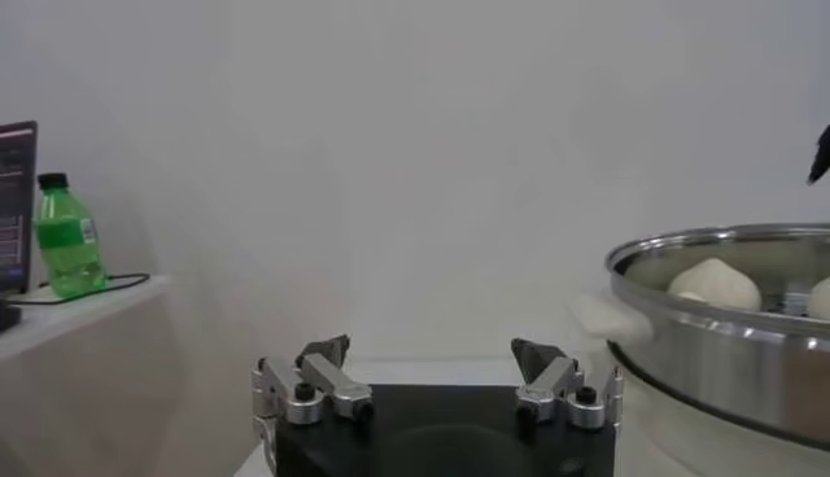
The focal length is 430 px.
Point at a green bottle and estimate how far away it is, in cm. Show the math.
Location: (64, 240)
Edges: (51, 173), (81, 293)
Size in the image = √((81 − 51)² + (293 − 173)²) = 124 px
Real size ≈ 16.7 cm
Distance = focal length × real size ÷ size in the image = 430 × 16.7 ÷ 124 = 57.9 cm
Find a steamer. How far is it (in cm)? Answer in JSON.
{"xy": [726, 350], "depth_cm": 25.3}
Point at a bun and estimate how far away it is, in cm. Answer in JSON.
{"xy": [713, 283], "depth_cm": 39.7}
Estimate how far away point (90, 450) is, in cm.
91.6
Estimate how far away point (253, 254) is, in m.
0.741
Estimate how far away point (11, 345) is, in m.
0.445
